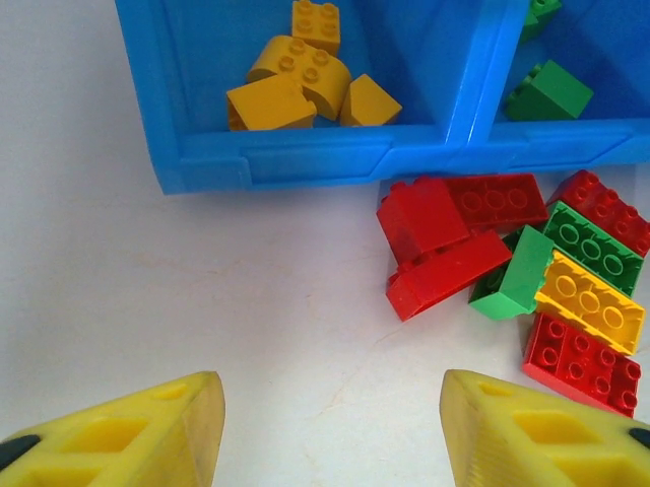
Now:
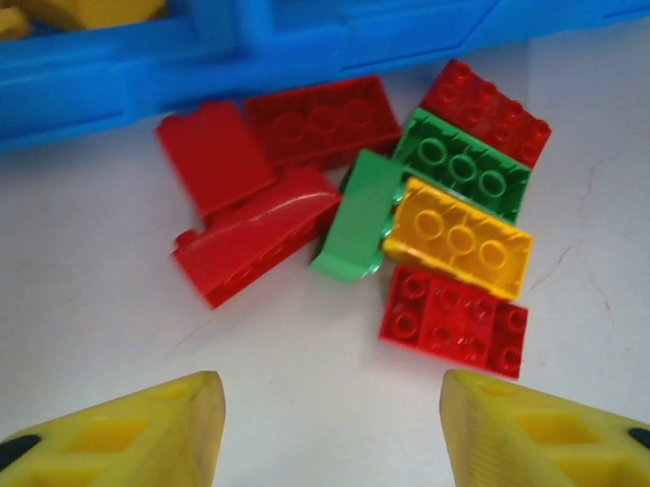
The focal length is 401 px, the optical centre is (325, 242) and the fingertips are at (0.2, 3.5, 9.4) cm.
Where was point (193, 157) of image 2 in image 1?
[416, 212]
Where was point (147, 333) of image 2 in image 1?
[355, 330]
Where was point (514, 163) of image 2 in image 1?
[629, 252]
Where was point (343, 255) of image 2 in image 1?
[512, 297]
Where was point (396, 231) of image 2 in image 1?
[543, 287]
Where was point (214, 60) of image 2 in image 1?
[444, 152]
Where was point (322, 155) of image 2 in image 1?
[494, 224]
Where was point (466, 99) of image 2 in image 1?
[595, 200]
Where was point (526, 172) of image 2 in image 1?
[639, 260]
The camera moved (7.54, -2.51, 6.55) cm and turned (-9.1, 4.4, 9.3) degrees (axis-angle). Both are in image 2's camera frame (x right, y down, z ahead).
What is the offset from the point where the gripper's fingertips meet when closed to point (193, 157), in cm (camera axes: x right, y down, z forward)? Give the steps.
Same point in image 1: (416, 212)
Lens distortion: small
Without the rotation = (416, 212) rotated by (9.1, -4.4, -9.3) degrees = (375, 136)
Disparity in x = 375 - 193 = 182 px
Pixels from centre = 375 - 325 = 50 px
Depth = (focal length * move right - pixels from centre * move ahead) / disparity = (401 * 7.54 - 50 * 6.55) / 182 = (3023.54 - 327.5) / 182 = 2696.04 / 182 = 14.8 cm
Right of the camera = (x - centre x) * depth / focal length = (193 - 325) * 14.8 / 401 = -4.9 cm
Down from the camera = (y - centre y) * depth / focal length = (157 - 242) * 14.8 / 401 = -3.1 cm
From the fingertips = (right, down, depth) - fingertips = (-4.9, -3.1, 14.8) - (0.2, 3.5, 9.4) = (-5.1, -6.6, 5.4) cm
Between the fingers? no
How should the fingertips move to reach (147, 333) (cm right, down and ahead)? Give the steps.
Same point in image 1: (355, 330)
Lens distortion: small
Without the rotation = (355, 330) rotated by (9.1, -4.4, -9.3) degrees = (332, 262)
Disparity in x = 332 - 147 = 185 px
Pixels from centre = 332 - 325 = 7 px
Depth = (focal length * move right - pixels from centre * move ahead) / disparity = (401 * 7.54 - 7 * 6.55) / 185 = (3023.54 - 45.85) / 185 = 2977.69 / 185 = 16.1 cm
Right of the camera = (x - centre x) * depth / focal length = (147 - 325) * 16.1 / 401 = -7.1 cm
Down from the camera = (y - centre y) * depth / focal length = (333 - 242) * 16.1 / 401 = 3.7 cm
From the fingertips = (right, down, depth) - fingertips = (-7.1, 3.7, 16.1) - (0.2, 3.5, 9.4) = (-7.3, 0.2, 6.7) cm
Between the fingers? no
